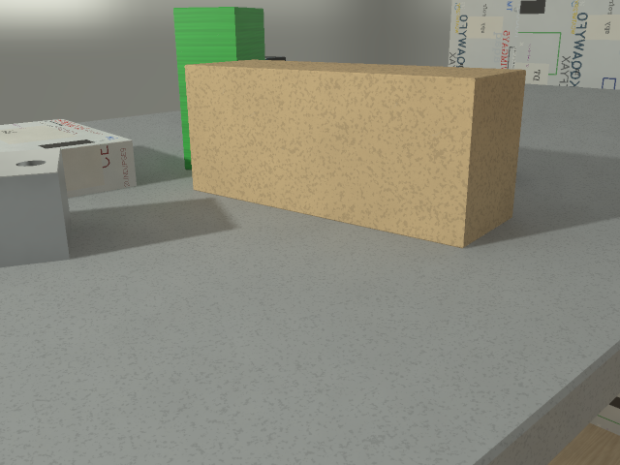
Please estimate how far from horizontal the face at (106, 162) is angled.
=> 90°
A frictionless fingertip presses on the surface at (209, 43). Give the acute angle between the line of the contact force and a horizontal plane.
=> 0°
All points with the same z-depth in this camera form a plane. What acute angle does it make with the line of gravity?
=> 18°
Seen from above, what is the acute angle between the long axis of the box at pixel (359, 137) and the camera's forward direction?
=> 52°
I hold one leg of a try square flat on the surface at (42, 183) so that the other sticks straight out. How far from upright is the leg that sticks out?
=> 90°
